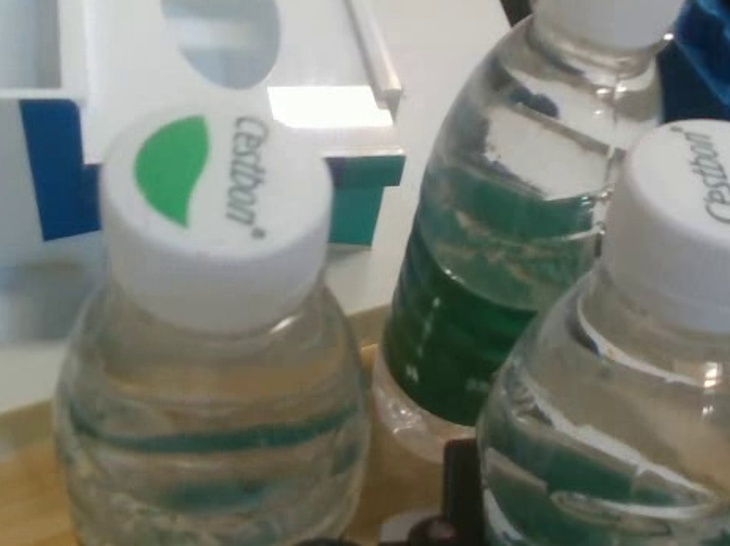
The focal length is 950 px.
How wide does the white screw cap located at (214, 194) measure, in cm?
3.1 centimetres
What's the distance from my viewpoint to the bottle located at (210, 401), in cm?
15.0 centimetres
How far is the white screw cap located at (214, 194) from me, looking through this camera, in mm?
132 millimetres
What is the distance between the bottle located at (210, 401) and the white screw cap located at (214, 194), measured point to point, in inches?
1.4 inches
